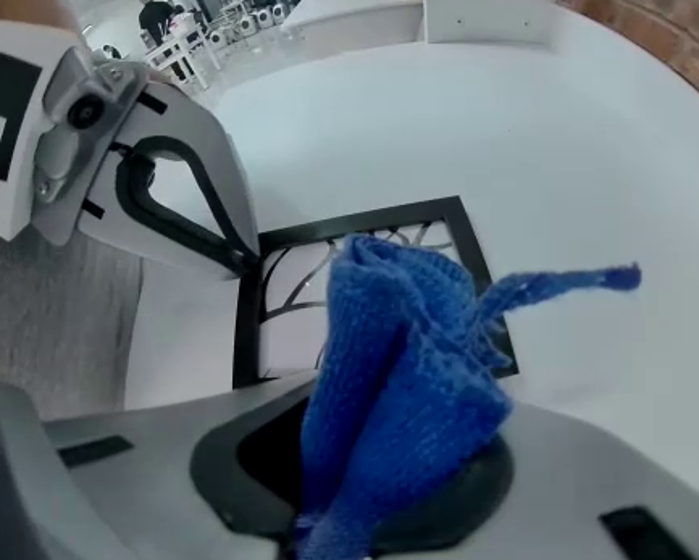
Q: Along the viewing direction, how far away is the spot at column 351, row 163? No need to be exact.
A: approximately 19 cm
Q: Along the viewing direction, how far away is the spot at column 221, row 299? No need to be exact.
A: approximately 17 cm
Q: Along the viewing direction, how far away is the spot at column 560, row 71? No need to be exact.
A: approximately 20 cm
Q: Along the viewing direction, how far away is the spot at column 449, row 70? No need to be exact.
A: approximately 23 cm
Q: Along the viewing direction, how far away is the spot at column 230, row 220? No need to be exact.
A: approximately 13 cm
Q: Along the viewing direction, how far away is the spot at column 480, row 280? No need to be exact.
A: approximately 13 cm
